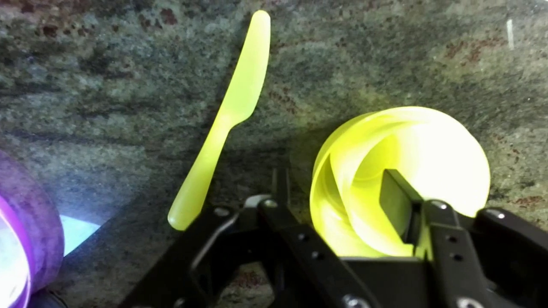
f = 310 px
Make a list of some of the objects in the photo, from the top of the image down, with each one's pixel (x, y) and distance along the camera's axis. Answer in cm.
- yellow plastic knife: [243, 92], 22.5 cm
- purple plastic cup: [30, 213], 23.9 cm
- purple plastic cup: [16, 257], 24.3 cm

